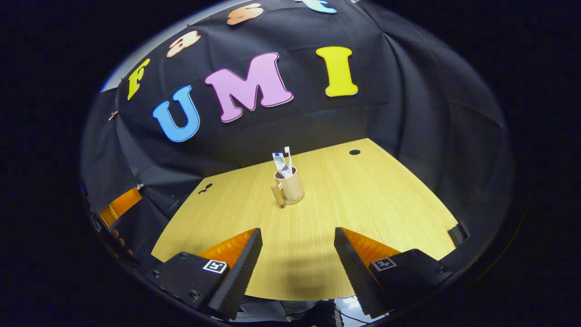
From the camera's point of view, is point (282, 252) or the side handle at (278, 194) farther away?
the side handle at (278, 194)

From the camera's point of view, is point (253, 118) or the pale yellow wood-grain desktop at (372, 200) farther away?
point (253, 118)

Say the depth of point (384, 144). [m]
0.699 m

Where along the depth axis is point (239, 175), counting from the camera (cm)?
76.5 cm

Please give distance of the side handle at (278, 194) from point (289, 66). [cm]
59.5 cm

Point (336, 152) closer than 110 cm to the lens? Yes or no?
yes

